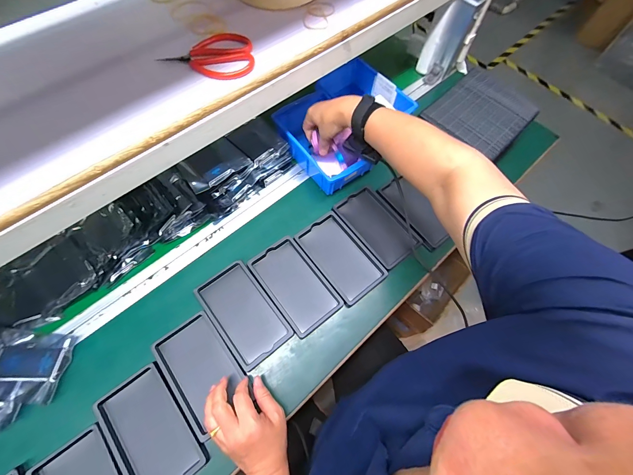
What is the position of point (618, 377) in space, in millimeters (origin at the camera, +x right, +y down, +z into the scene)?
(178, 83, 171)

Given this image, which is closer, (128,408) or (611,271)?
(611,271)

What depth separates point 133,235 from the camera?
472 mm

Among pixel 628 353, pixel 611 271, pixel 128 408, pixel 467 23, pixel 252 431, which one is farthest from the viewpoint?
pixel 467 23

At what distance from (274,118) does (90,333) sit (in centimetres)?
49.1

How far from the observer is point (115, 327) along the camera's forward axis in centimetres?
48.0

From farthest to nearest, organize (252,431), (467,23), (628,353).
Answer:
(467,23), (252,431), (628,353)

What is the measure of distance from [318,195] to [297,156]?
0.090 m

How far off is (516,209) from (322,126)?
1.094 feet

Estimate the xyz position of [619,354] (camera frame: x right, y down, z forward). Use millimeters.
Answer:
(184, 71, 175)

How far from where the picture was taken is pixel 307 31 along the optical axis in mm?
426

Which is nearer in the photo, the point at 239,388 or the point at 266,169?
the point at 239,388

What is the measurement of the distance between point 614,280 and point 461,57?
70.5cm

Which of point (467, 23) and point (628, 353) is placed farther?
point (467, 23)

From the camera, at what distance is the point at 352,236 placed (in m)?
0.533

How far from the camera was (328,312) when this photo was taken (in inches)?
19.30

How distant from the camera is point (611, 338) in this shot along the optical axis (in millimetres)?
181

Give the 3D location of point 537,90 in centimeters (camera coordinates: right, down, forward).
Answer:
(140.8, -93.6, 184.4)

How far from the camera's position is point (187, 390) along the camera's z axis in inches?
19.23

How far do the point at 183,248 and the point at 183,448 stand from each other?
0.316 metres

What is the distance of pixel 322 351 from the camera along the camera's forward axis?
459 millimetres

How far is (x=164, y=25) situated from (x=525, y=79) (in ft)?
7.249

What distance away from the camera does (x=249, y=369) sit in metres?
0.438
